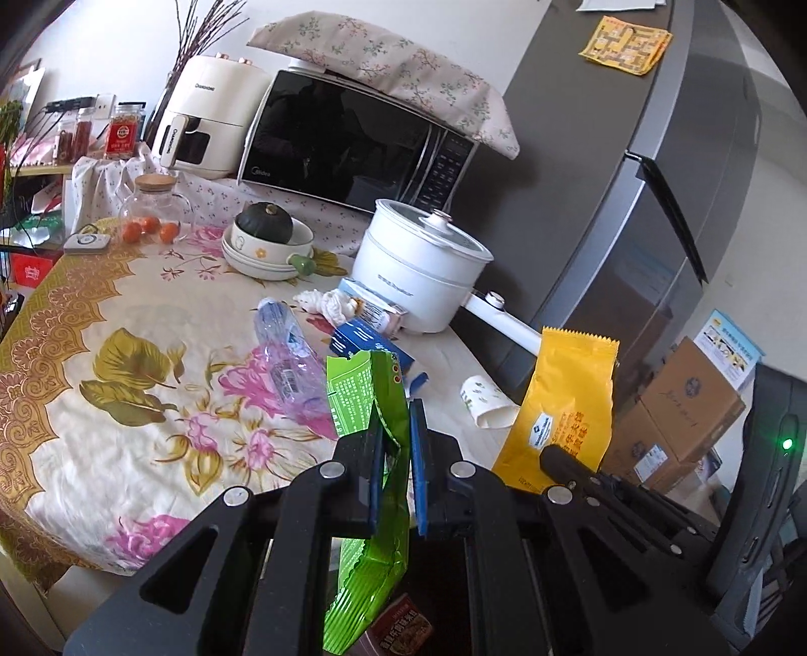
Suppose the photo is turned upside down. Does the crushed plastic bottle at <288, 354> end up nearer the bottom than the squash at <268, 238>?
No.

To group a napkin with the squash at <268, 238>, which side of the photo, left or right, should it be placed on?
Left.

